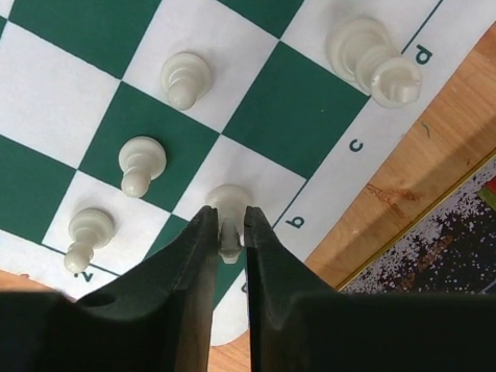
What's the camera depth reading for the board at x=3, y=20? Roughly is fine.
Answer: 132 millimeters.
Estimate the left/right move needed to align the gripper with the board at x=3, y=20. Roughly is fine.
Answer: It comes to 67 millimeters to the left.
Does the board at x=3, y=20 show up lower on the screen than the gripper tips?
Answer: No.
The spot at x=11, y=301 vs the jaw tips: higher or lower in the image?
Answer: In the image, the spot at x=11, y=301 appears lower than the jaw tips.
